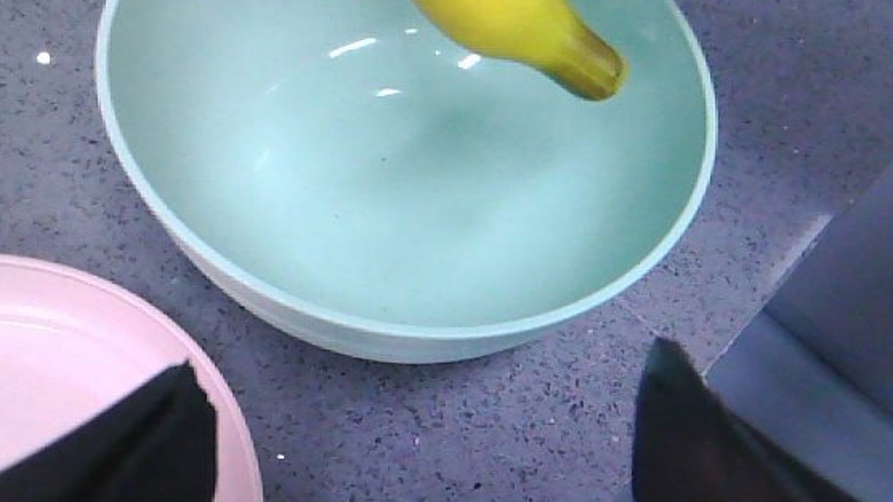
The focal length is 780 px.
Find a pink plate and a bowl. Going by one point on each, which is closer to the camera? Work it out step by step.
Pink plate: at (40, 342), depth ≈ 27.1 cm
Bowl: at (398, 194), depth ≈ 32.5 cm
Comparison: 27.1 < 32.5
Closer: pink plate
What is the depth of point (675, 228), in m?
0.230
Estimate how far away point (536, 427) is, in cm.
29.7
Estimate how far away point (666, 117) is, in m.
0.276
